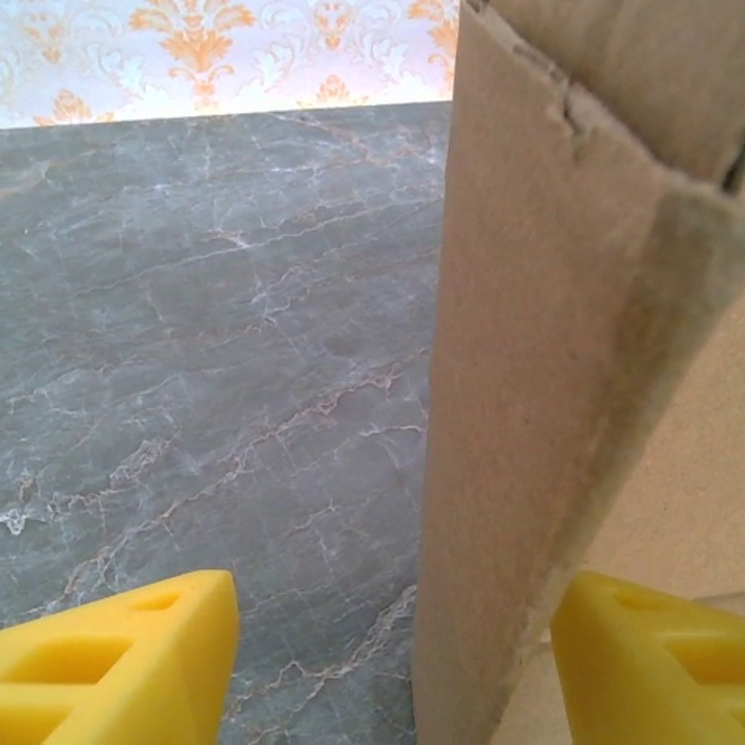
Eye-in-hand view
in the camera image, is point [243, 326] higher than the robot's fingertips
yes

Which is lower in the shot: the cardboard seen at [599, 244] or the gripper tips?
the gripper tips

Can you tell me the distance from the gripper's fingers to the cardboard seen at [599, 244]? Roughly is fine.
approximately 7 cm

